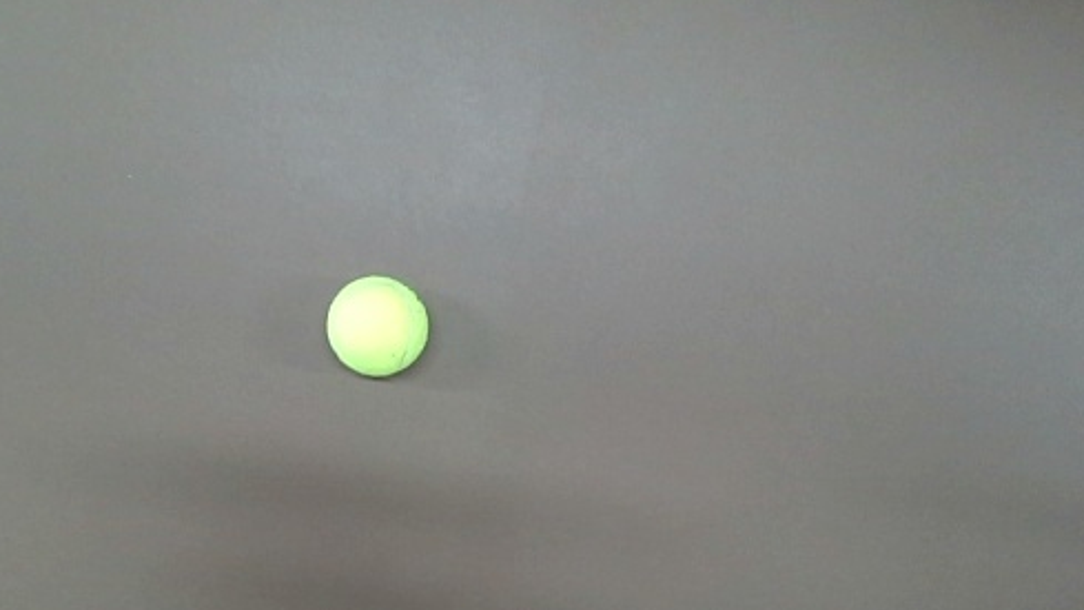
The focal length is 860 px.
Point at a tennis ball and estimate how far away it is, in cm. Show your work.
Pixel: (377, 327)
Endpoints: (376, 276), (376, 378)
Size in pixels = 378 - 276 = 102 px
True size ~ 6.8 cm
Distance from the camera = focal length * true size / size in pixels = 860 * 6.8 / 102 = 57.3 cm
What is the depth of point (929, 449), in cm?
60.1
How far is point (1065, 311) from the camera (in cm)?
58.5
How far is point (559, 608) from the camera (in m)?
0.623
